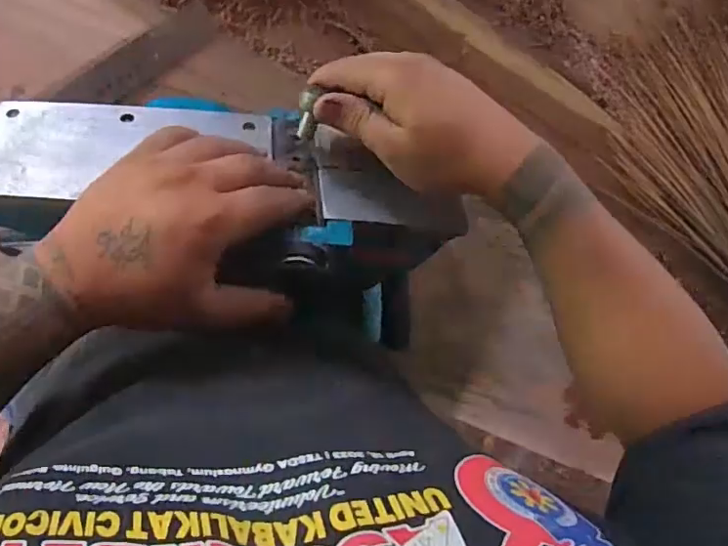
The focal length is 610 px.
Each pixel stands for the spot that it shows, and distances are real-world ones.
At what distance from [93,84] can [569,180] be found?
0.410 meters

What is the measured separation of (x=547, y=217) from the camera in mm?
379

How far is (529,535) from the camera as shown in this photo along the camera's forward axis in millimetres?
230

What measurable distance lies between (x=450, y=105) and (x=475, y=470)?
21.7 cm

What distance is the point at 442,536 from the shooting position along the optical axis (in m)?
0.225

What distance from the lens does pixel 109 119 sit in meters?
0.405

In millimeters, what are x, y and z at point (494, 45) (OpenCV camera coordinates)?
(162, -266, 674)

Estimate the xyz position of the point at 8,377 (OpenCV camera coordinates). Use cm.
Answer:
(-20.4, 6.5, 30.5)

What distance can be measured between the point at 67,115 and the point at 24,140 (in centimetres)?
4.1

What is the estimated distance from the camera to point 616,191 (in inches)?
29.03

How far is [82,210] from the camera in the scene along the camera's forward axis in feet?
1.039

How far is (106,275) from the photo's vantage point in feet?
0.992

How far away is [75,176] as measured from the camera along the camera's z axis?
0.366 metres

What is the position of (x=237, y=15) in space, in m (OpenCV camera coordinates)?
(-0.129, -0.271, 0.584)

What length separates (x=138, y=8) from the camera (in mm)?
483

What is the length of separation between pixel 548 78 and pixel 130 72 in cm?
49.1
